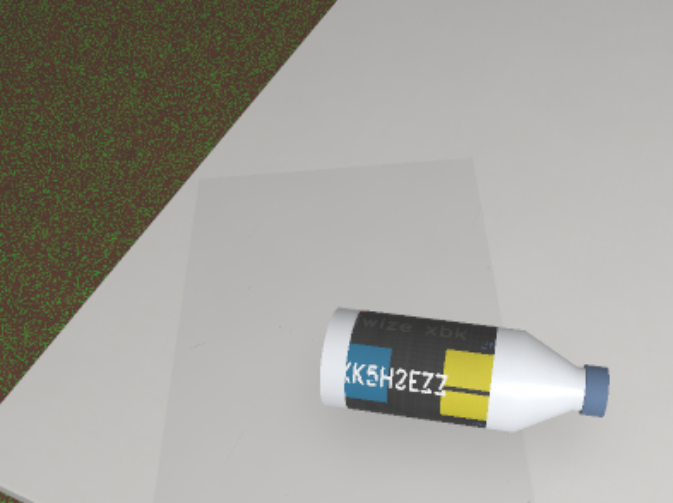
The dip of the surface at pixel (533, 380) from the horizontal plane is 38°.
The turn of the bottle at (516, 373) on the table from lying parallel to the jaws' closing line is 9°.
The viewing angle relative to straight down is 40°.
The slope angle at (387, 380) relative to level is 48°.
